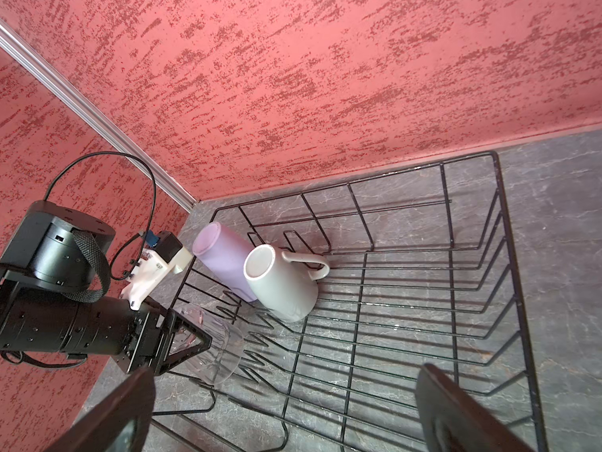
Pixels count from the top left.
If the gripper and the lilac tumbler were listed in the camera's left-to-right order, would the lilac tumbler come last?

no

Holding the lilac tumbler still, which way must the gripper be shifted, left or right as the camera sees it, to end up at the lilac tumbler?

left

